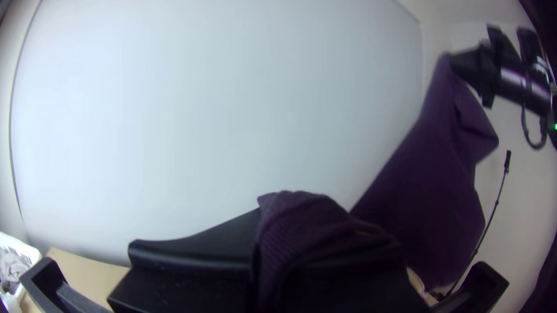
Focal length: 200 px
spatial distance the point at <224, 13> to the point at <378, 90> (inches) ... 24.7
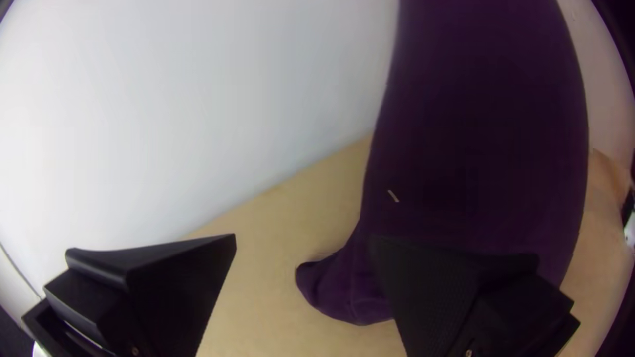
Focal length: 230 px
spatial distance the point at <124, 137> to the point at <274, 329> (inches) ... 18.4
